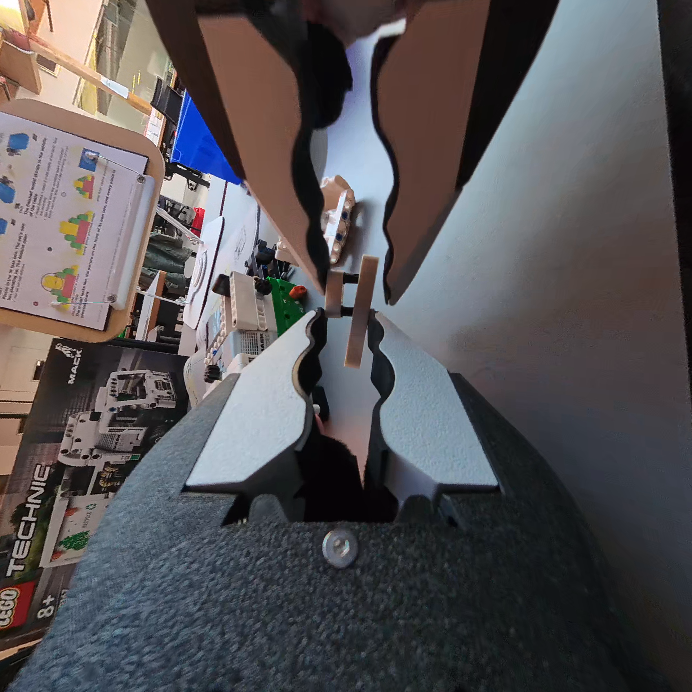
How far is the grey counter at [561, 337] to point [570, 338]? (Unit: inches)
0.1 in or so.
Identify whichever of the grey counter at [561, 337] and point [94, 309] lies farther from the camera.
Probably point [94, 309].
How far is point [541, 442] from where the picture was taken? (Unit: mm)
Depth: 108 mm.
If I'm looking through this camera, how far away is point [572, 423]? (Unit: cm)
Depth: 10.2 cm.
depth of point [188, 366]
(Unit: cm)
It's about 43.0 cm away.
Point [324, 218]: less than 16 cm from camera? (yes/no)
No
